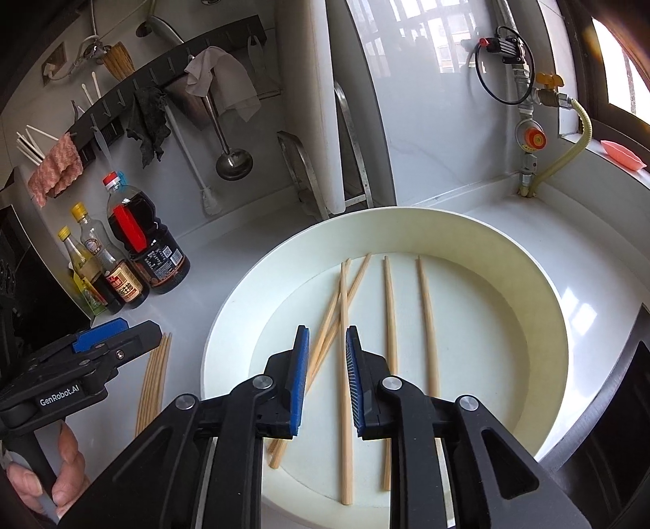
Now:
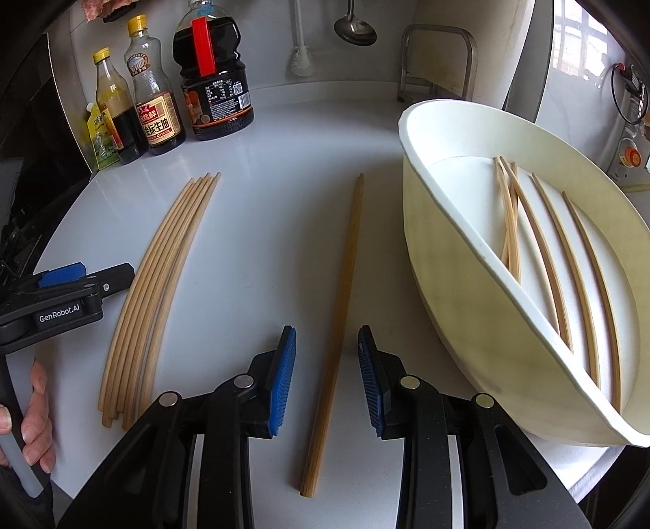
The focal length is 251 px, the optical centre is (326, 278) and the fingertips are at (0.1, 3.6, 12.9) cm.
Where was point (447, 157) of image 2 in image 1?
[296, 287]
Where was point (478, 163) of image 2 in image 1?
[324, 278]
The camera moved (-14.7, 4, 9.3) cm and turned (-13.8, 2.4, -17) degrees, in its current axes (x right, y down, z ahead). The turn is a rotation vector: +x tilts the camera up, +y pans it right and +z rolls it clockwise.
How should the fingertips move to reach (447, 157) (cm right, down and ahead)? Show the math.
Same point in image 1: (296, 287)
Lens distortion: too large to triangulate
Depth by eye ≈ 18.8 cm
Right of the camera ≈ 11.0 cm
Down from the camera ≈ -10.9 cm
Offset = (right, down, depth) - fingertips = (11.0, -10.9, 18.8) - (0.1, 3.6, 12.9) = (10.9, -14.5, 5.9) cm
If I closed now, would that point be between the fingertips? no
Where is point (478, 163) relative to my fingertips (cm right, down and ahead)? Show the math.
Same point in image 1: (324, 278)
Lens distortion: too large to triangulate
Depth by eye ≈ 18.7 cm
Right of the camera ≈ 14.4 cm
Down from the camera ≈ -10.8 cm
Offset = (right, down, depth) - fingertips = (14.4, -10.8, 18.7) - (0.1, 3.6, 12.9) = (14.3, -14.4, 5.8) cm
If I closed now, would that point be between the fingertips? no
